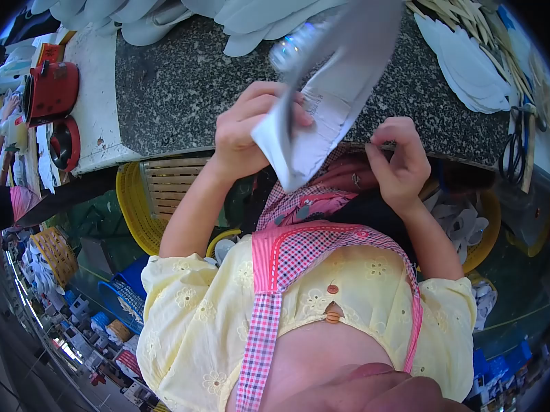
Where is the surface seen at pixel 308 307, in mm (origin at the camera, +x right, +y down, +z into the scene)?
(36, 104, 198)

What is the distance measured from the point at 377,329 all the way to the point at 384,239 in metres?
0.10

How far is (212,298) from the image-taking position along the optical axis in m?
0.20

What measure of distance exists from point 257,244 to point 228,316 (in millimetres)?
93

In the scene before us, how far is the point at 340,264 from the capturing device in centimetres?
23.8

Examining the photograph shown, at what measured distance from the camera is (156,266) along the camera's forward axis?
0.777ft

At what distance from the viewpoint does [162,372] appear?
13.3cm

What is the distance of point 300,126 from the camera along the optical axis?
0.591 feet

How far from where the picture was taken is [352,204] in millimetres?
387

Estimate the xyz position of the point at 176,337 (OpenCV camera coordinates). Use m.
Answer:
(-0.094, 0.126, 0.157)

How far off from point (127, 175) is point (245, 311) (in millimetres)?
1135

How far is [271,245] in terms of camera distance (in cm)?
24.4

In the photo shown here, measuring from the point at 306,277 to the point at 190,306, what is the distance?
134 mm

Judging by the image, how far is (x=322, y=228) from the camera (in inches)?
10.88

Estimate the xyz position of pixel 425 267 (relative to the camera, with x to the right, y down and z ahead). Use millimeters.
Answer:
(238, 90, 258)

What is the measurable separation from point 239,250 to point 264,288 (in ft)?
0.26

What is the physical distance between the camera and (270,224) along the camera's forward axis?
1.315 feet
